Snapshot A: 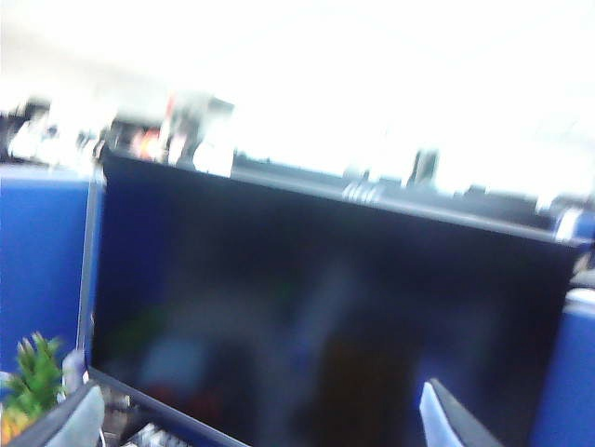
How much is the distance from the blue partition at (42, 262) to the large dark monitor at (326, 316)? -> roughly 56.7 cm
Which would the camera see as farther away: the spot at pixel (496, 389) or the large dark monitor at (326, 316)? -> I think the large dark monitor at (326, 316).
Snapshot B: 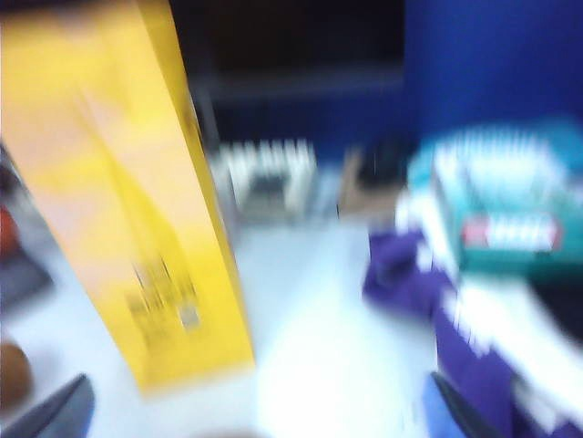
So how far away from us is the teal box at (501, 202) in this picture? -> Depth: 33.8 cm.
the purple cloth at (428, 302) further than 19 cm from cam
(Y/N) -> Y
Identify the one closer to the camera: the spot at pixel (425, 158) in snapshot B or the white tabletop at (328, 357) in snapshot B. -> The closer one is the white tabletop at (328, 357) in snapshot B.
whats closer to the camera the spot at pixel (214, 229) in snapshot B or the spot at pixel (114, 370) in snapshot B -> It looks like the spot at pixel (214, 229) in snapshot B is nearer.
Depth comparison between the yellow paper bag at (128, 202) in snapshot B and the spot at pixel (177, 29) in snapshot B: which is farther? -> The spot at pixel (177, 29) in snapshot B is the farther one.
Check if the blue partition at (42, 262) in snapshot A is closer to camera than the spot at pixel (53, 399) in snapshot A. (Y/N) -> N
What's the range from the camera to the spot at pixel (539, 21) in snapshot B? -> The spot at pixel (539, 21) in snapshot B sits about 53.3 cm away.
